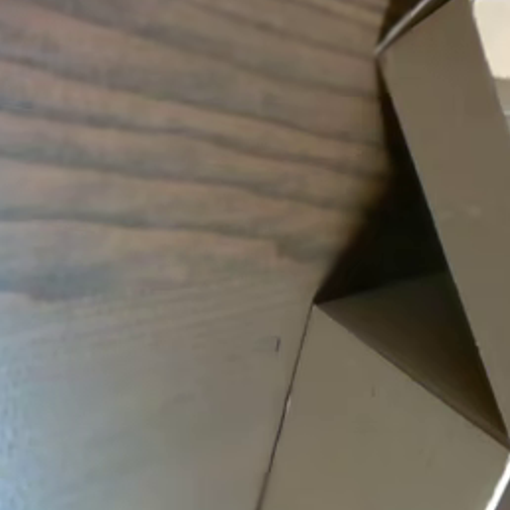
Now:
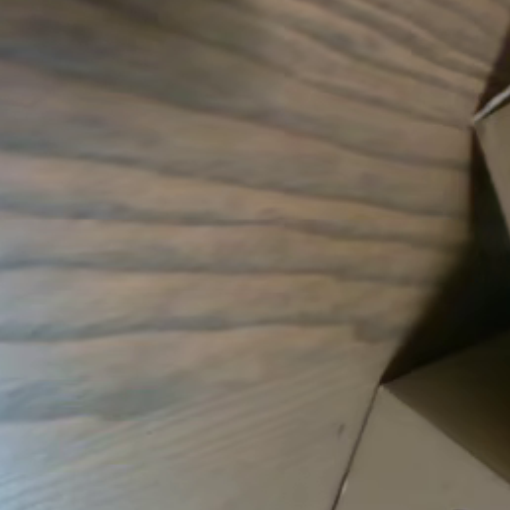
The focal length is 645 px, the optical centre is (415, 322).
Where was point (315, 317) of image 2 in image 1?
[234, 228]
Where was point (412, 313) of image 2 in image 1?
[339, 237]
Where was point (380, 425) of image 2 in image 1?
[315, 344]
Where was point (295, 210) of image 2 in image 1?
[199, 122]
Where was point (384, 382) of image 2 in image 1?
[317, 302]
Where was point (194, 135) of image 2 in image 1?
[90, 44]
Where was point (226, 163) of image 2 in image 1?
[124, 72]
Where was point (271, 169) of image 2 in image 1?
[170, 81]
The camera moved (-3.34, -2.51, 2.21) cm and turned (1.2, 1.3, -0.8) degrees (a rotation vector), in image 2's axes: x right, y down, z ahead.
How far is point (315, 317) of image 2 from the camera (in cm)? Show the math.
Match in image 1: (234, 228)
Lens distortion: small
Corrected for the turn = (234, 228) rotated by (-1.2, -1.3, 0.8) degrees = (220, 239)
Disparity in x = 220 - 315 = -95 px
Pixels from centre = 220 - 415 = -195 px
Depth = (focal length * move right - pixels from centre * move ahead) / disparity = (645 * (-3.34) - (-195) * 2.21) / (-95) = (-2154.3 - (-430.95)) / (-95) = -1723.35 / (-95) = 18.1 cm
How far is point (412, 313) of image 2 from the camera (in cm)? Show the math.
Match in image 1: (339, 237)
Lens distortion: small
Corrected for the turn = (339, 237) rotated by (-1.2, -1.3, 0.8) degrees = (325, 249)
Disparity in x = 325 - 412 = -87 px
Pixels from centre = 325 - 415 = -90 px
Depth = (focal length * move right - pixels from centre * move ahead) / disparity = (645 * (-3.34) - (-90) * 2.21) / (-87) = (-2154.3 - (-198.9)) / (-87) = -1955.4 / (-87) = 22.5 cm
